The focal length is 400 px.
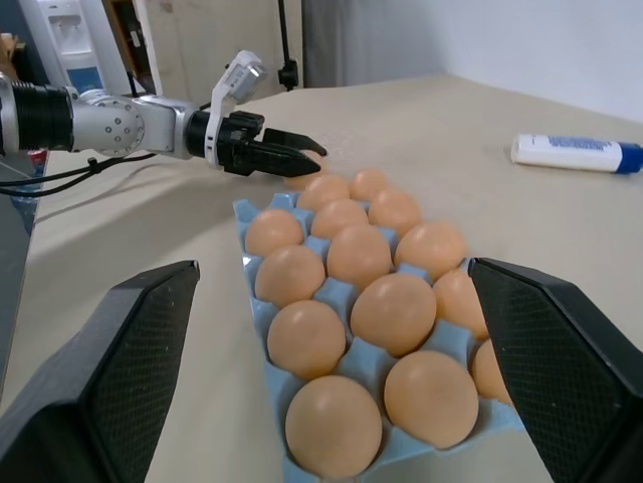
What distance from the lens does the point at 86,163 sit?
1.612 ft

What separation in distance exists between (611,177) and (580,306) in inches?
17.70

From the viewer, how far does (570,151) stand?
0.430 m

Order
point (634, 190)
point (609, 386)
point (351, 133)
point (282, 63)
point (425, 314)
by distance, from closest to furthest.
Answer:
point (609, 386)
point (425, 314)
point (634, 190)
point (351, 133)
point (282, 63)

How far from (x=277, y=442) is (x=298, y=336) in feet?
0.170

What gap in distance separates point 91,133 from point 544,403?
1.293 ft

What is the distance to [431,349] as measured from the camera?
0.629ft

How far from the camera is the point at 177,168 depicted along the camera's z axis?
0.471 metres

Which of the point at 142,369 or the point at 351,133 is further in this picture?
the point at 351,133

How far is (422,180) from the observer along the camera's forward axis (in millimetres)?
428

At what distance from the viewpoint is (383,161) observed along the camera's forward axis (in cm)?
47.5

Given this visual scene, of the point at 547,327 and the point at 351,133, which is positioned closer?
the point at 547,327

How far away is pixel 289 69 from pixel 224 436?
44.97 inches

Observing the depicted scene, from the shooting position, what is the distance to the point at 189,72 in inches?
42.74

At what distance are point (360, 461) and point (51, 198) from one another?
1.375 feet

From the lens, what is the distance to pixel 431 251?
0.245 meters

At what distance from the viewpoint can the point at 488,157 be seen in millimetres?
476

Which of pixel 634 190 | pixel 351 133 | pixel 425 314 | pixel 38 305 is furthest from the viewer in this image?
pixel 351 133

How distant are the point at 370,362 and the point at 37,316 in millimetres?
231

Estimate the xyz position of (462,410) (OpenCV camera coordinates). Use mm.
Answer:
(60, 69, 158)

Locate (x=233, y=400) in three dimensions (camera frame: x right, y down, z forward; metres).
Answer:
(-0.043, 0.085, 0.209)

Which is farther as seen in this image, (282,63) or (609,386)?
(282,63)

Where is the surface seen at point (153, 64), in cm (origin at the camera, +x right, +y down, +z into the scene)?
(-42.9, -46.5, 104.1)
